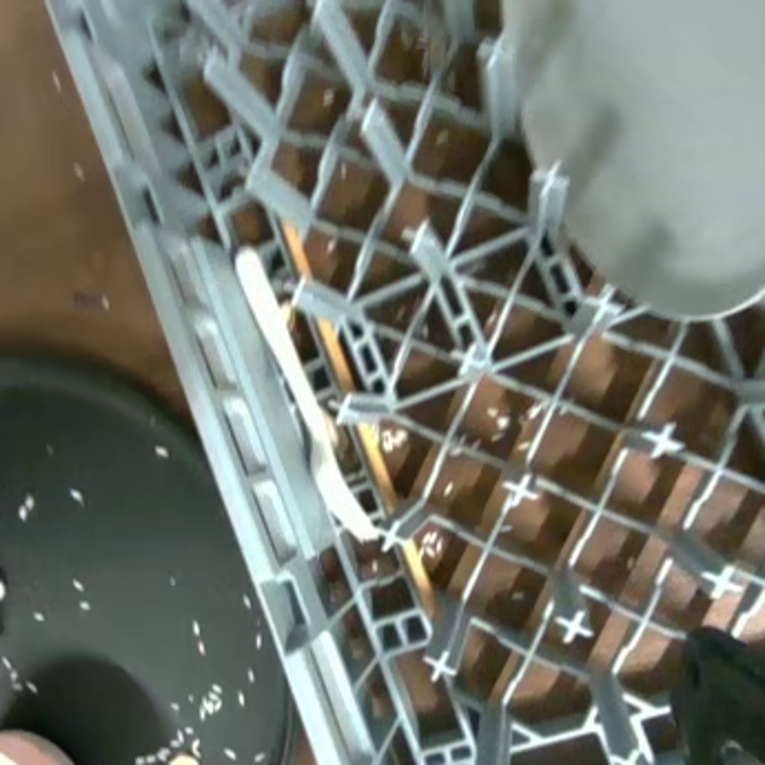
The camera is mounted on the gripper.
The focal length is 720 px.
* **the pale plate near (701, 134) lateral side relative to the gripper:** Right
* **the pale plate near (701, 134) ahead of fingertips along the approach axis:** 19.8 centimeters
